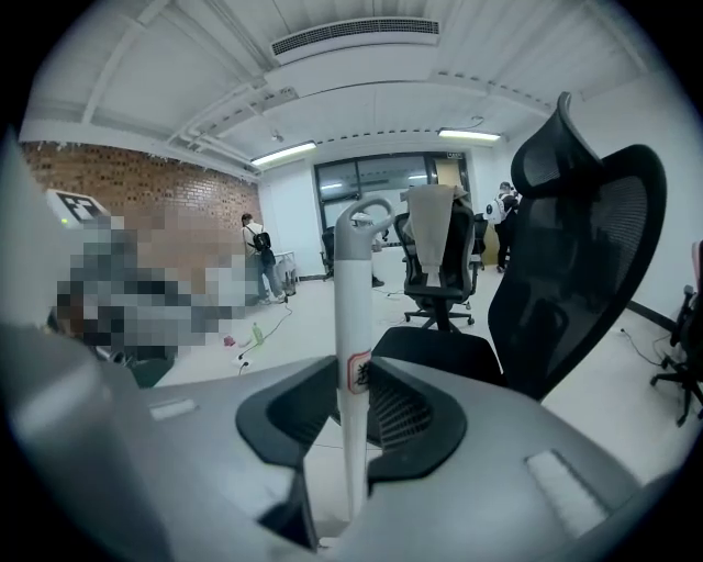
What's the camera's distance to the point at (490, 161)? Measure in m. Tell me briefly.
The depth is 2.60 meters.
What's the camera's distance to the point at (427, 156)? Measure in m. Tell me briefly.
The depth is 3.06 meters.
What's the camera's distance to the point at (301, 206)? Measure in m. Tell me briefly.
The depth is 3.34 meters.
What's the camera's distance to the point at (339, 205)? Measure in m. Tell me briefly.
The depth is 3.58 meters.
